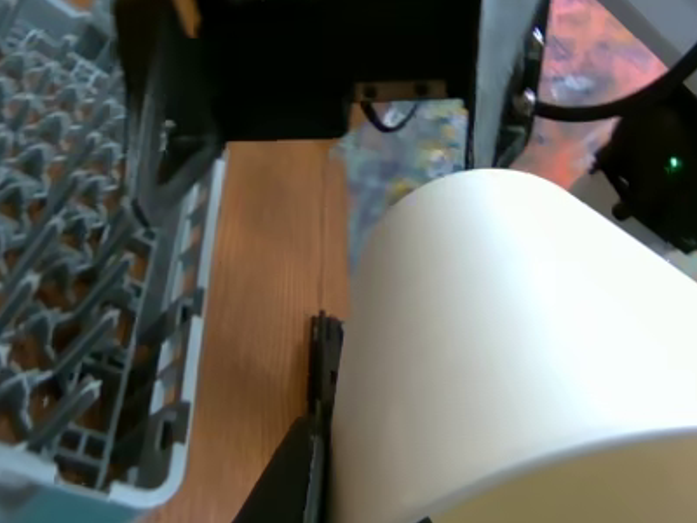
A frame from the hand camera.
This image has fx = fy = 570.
Let me check the distance from pixel (643, 516) to pixel (399, 244). [mm]
Answer: 65
Which of the two, pixel (399, 244) or pixel (164, 363), is further from the camera?
Answer: pixel (164, 363)
So how far away from us is pixel (520, 0) in this picture? [mm]
Answer: 153
What is the depth value of pixel (39, 110)? [mm]
Answer: 499
Do you think pixel (643, 516) or pixel (60, 462) is closer to the camera?
Answer: pixel (643, 516)
What's the range from the camera to pixel (2, 441)? [mm]
Answer: 352
